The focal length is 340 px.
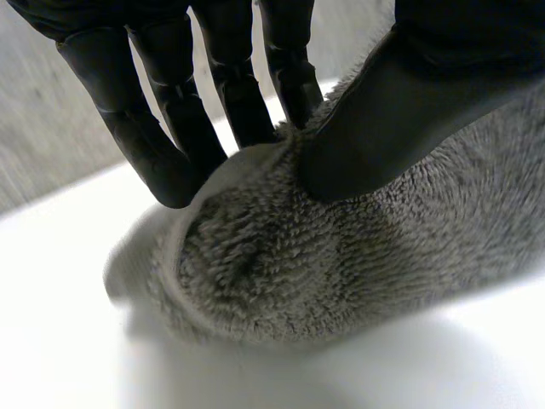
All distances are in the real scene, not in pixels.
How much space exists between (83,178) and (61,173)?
33 millimetres

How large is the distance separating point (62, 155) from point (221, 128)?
292mm

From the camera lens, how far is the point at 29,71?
0.512 m

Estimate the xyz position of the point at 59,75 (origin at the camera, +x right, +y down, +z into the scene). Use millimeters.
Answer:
(-348, -215, 538)

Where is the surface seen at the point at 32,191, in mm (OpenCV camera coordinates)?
(-388, -26, 534)

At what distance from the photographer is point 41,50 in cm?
51.8

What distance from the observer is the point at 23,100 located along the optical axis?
1.679ft

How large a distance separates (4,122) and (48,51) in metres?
0.131

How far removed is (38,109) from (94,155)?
10.6 centimetres

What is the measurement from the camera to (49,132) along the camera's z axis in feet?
1.769

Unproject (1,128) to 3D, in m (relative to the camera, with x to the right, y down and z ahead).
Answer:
(-0.409, -0.119, 0.498)

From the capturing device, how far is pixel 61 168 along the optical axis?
557 millimetres

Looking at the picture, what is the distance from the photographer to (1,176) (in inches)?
19.89

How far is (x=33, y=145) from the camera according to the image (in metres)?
0.528

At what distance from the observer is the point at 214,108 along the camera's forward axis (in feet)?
2.419

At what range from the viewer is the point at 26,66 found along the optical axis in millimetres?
510
